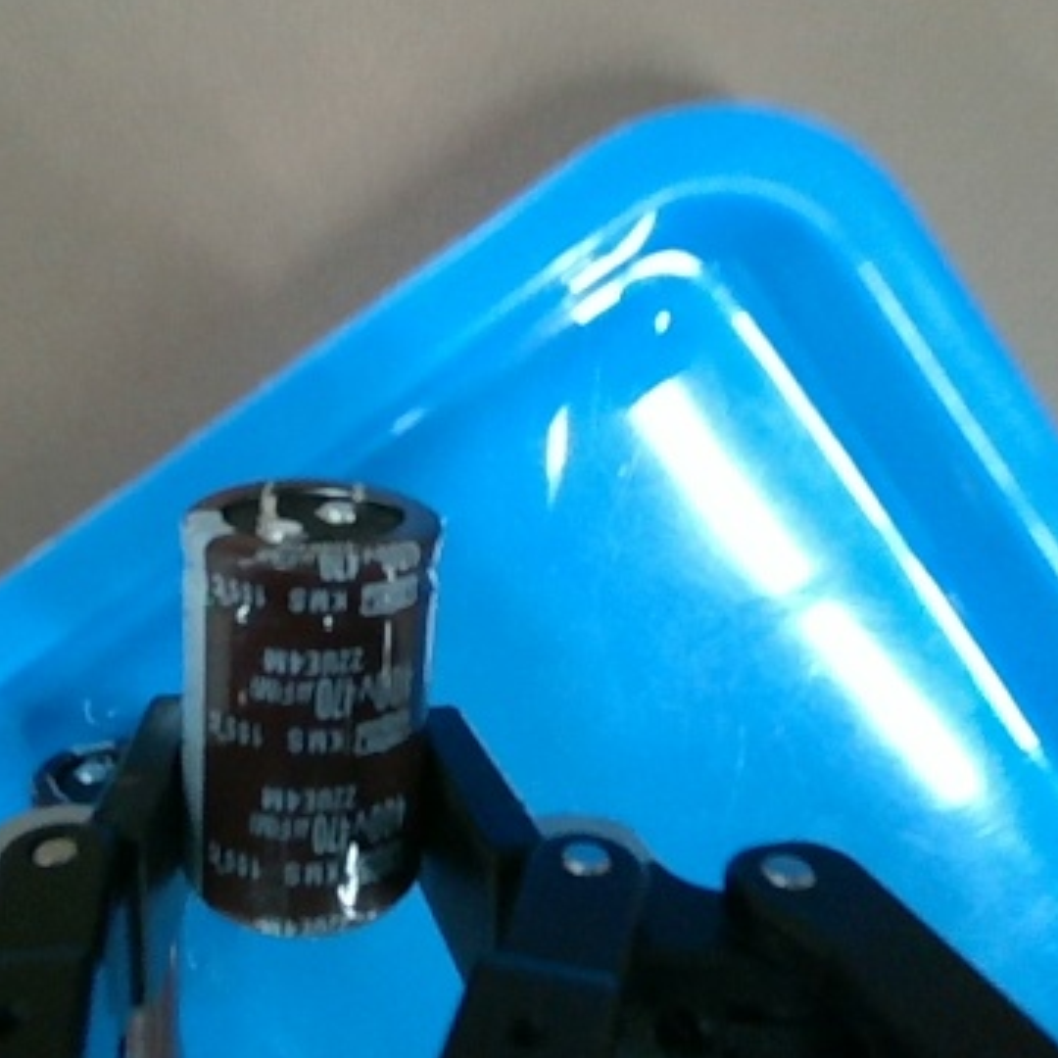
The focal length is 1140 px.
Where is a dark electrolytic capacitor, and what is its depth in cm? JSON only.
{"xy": [310, 715], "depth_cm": 12.4}
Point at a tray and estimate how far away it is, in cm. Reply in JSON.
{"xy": [844, 536], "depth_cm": 21.1}
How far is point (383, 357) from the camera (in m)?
0.177
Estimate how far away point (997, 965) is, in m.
0.225
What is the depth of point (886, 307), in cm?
17.6
